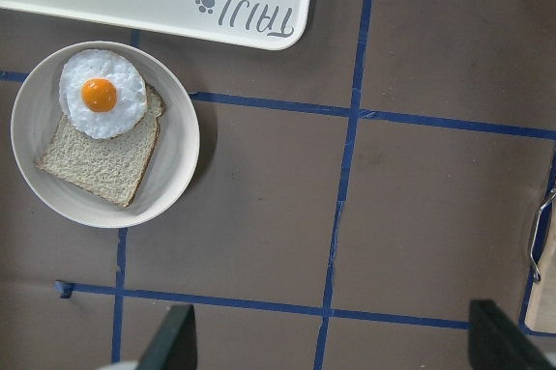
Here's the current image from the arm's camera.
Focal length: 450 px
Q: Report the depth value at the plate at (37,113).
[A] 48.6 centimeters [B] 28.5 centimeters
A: [A] 48.6 centimeters
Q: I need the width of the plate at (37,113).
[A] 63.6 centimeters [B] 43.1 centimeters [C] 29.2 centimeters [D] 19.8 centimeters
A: [D] 19.8 centimeters
